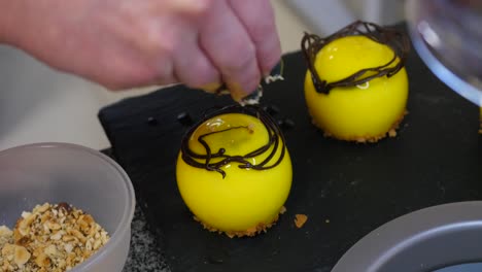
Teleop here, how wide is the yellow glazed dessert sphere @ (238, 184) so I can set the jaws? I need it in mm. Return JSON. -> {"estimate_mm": 62}
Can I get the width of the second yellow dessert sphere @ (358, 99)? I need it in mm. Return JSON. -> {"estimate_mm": 62}
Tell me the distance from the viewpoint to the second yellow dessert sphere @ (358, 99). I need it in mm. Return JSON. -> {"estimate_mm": 589}
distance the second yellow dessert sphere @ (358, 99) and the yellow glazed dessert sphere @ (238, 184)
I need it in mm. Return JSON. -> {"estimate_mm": 96}
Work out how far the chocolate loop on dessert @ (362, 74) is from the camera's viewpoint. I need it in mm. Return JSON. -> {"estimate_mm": 585}
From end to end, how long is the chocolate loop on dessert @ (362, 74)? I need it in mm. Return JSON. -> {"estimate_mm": 63}
